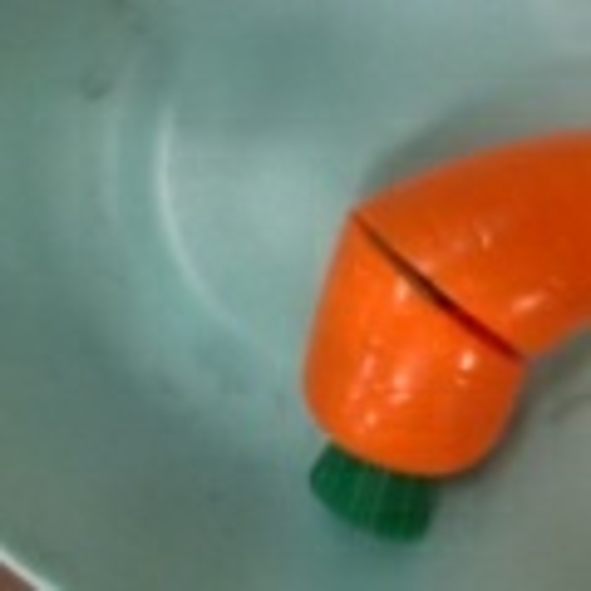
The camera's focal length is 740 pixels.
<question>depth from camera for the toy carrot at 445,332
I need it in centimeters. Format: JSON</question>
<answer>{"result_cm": 10.0}</answer>
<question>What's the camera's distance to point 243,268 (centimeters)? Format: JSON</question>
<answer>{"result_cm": 13.3}</answer>
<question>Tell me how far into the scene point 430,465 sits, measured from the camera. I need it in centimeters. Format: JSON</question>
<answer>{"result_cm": 10.8}</answer>
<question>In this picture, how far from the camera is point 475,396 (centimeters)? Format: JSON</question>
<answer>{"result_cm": 10.3}</answer>
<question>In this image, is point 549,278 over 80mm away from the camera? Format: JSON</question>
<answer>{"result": true}</answer>
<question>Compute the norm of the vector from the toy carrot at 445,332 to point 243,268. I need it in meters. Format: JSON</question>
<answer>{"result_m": 0.047}</answer>
